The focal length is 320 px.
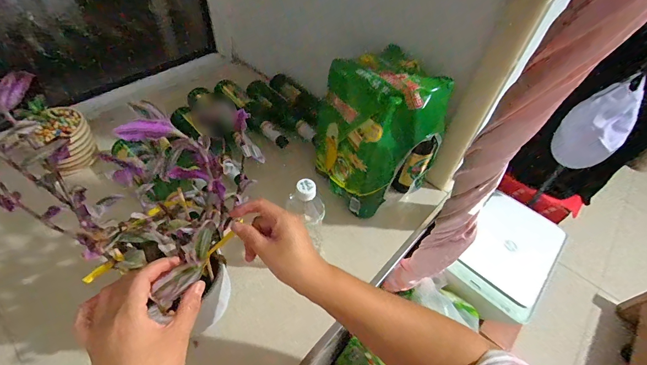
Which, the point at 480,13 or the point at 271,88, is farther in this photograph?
the point at 271,88

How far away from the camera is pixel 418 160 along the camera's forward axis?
0.671 m

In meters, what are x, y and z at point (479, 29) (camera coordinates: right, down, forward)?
(0.302, -0.294, 0.612)

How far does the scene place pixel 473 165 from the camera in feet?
1.796

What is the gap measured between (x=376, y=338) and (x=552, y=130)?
2.889 feet

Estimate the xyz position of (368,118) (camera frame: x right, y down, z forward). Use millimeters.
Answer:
(81, -115, 575)

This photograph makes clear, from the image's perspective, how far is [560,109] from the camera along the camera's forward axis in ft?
2.720

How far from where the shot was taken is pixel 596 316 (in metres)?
1.383

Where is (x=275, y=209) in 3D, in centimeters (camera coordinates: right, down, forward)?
(-5.7, 3.2, 37.4)

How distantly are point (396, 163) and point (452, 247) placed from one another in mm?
287

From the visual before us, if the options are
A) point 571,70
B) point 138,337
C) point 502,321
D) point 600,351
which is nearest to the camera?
point 138,337

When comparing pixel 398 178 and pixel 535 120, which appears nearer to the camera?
pixel 535 120

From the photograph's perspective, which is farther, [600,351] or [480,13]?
[600,351]

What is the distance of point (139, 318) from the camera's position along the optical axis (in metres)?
0.280

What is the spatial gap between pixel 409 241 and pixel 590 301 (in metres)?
1.233

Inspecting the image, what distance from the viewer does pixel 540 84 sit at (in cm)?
40.4

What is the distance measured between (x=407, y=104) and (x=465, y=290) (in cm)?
61.3

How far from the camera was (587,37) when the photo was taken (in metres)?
0.346

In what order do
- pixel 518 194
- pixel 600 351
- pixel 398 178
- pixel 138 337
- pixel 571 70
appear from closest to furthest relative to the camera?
pixel 138 337, pixel 571 70, pixel 398 178, pixel 518 194, pixel 600 351

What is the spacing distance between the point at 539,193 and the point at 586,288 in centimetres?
71.3

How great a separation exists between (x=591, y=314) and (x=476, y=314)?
972 mm

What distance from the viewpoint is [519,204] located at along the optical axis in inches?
41.06

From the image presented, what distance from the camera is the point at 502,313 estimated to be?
0.844m
